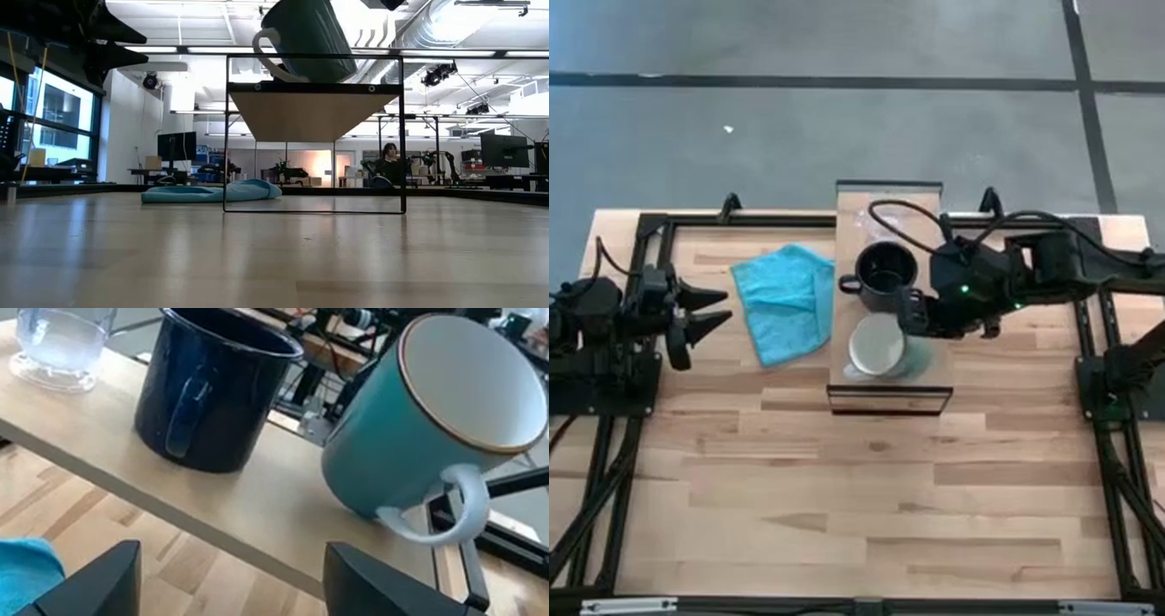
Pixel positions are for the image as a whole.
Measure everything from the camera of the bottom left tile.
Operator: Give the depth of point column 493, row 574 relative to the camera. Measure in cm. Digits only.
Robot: 73.1
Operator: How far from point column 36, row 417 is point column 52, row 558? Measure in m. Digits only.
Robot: 0.125
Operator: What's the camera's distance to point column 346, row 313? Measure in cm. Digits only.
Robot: 179.7
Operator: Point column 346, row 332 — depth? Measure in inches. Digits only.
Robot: 71.7
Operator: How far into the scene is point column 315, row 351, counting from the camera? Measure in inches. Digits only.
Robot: 69.8
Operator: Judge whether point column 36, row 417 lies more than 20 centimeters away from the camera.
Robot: yes
